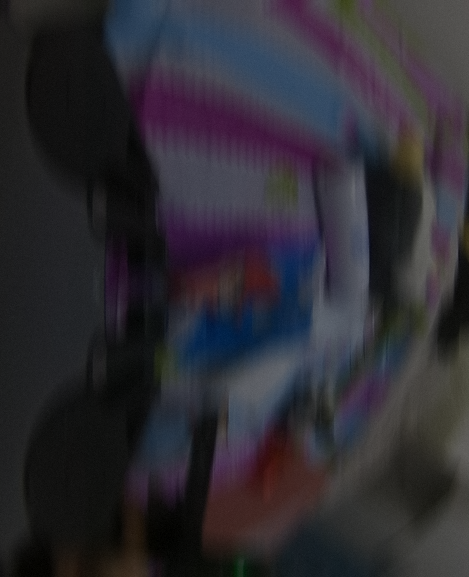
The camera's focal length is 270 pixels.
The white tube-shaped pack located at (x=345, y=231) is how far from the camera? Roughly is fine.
12 in.
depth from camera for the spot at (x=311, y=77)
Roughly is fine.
9 in.
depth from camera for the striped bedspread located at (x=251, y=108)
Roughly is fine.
8 in.
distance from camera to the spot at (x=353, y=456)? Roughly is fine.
27 in.
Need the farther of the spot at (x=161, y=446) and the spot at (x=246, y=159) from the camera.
The spot at (x=161, y=446).
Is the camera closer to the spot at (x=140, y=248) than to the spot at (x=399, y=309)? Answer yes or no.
Yes.
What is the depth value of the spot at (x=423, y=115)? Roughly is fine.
18 in.
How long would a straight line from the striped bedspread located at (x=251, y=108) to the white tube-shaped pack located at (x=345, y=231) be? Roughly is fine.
7 in.
